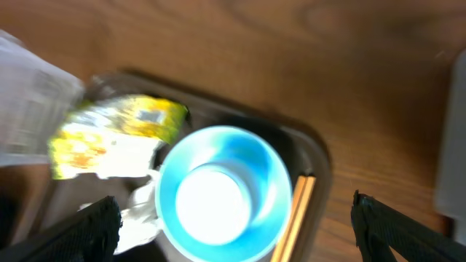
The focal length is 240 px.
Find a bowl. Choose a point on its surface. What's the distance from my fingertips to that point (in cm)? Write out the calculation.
Where the fingertips would meet: at (230, 216), depth: about 9.5 cm
Bowl: at (223, 191), depth: about 16.5 cm
Forward = object depth - fingertip depth = 16.5 - 9.5 = 7.0 cm
Right of the fingertips: about -0.5 cm
Down from the fingertips: about 0.8 cm
Straight-line distance = sqrt(forward^2 + right^2 + down^2) = sqrt(7.0^2 + (-0.5)^2 + 0.8^2) = 7.1 cm
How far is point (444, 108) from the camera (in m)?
0.234
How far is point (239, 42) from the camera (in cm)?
27.7
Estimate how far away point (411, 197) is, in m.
0.227
